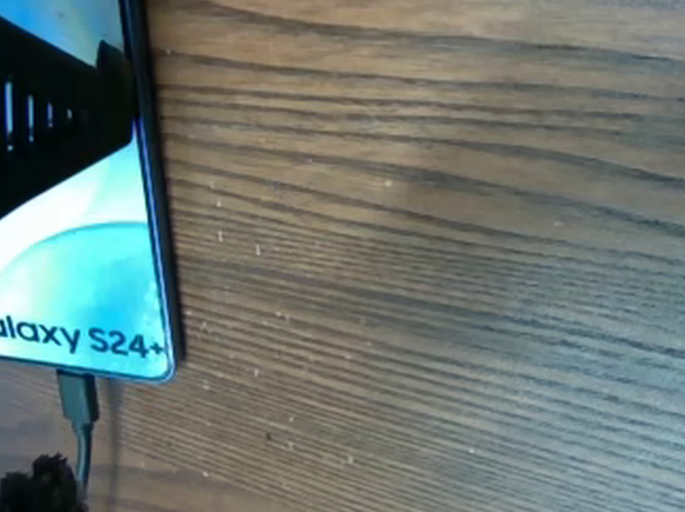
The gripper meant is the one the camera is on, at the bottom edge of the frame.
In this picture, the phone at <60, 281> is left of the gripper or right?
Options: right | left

left

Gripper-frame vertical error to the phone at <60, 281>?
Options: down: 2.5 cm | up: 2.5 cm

down: 2.5 cm

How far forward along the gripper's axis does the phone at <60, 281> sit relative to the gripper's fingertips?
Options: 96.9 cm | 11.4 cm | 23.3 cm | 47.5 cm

11.4 cm

